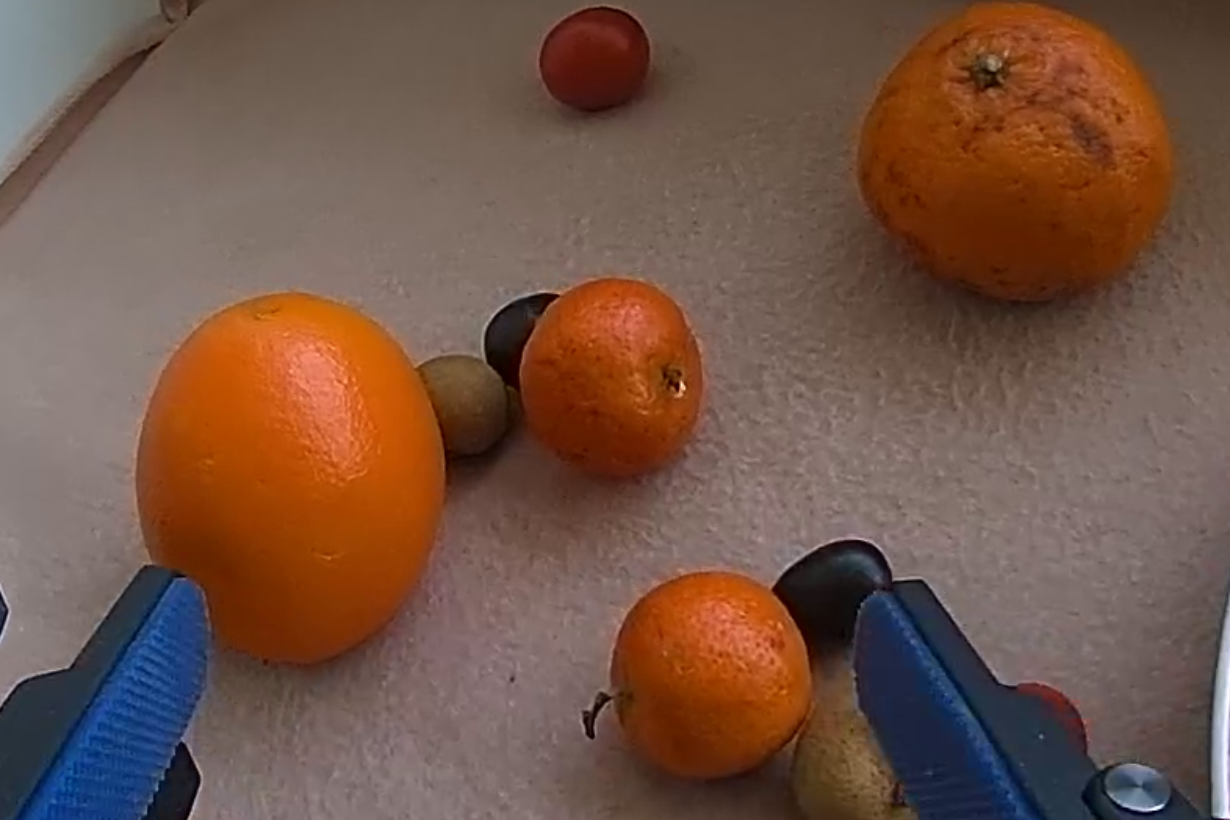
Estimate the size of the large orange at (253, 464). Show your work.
Actual size ≈ 6.1 cm
Endpoints: (143, 428), (436, 526)
Apparent size = sqrt((436 - 143)^2 + (526 - 428)^2) = 309 px
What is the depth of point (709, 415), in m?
0.21
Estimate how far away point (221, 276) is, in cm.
28.9
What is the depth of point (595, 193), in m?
0.27
